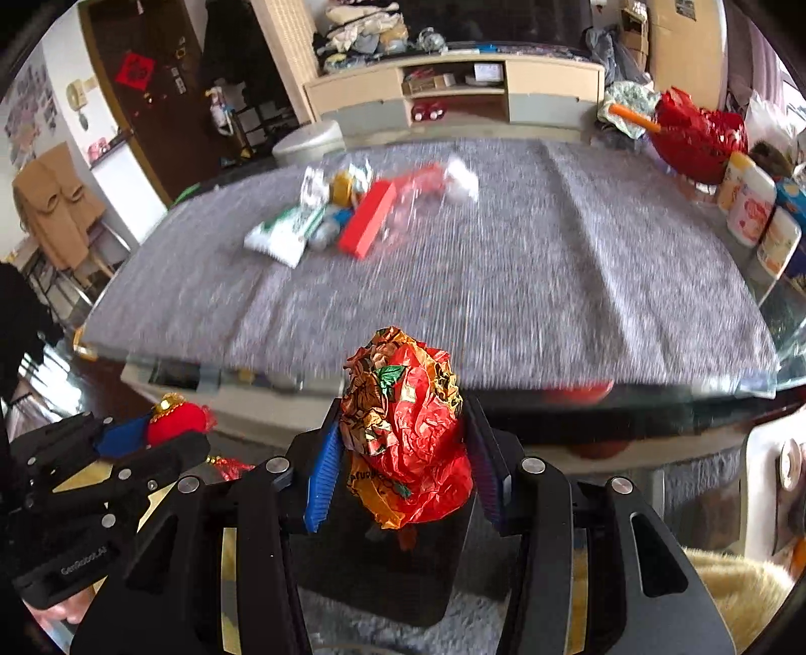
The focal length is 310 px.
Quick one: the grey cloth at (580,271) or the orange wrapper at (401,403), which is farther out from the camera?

grey cloth

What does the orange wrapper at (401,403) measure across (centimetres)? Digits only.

4.1

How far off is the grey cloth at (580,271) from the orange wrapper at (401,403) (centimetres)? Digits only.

20.2

